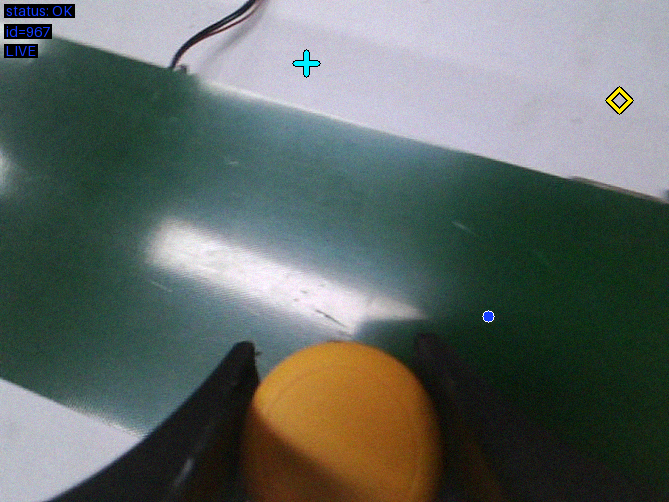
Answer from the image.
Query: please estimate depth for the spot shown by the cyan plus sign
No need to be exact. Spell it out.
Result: thirty centimetres
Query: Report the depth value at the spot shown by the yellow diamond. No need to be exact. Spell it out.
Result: twenty-seven centimetres
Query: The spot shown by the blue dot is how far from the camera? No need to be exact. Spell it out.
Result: twenty centimetres
